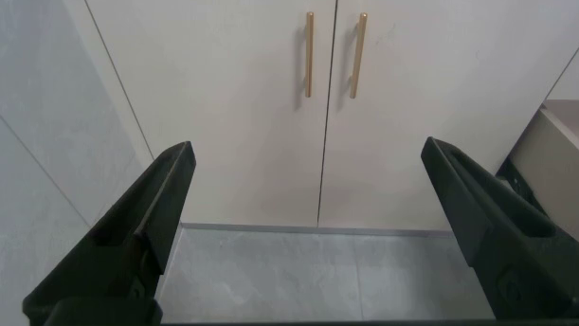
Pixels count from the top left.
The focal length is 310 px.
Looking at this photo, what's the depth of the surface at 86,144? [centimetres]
53.7 centimeters
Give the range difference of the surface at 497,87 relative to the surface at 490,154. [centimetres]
-11.1 centimeters
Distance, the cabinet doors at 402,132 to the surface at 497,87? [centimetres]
17.6 centimeters
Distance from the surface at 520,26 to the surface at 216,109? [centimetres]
52.3 centimeters
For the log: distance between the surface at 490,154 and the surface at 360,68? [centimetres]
35.8 centimeters
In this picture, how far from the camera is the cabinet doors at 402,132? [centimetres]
62.4 centimeters
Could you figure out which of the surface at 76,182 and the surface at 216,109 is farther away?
the surface at 216,109
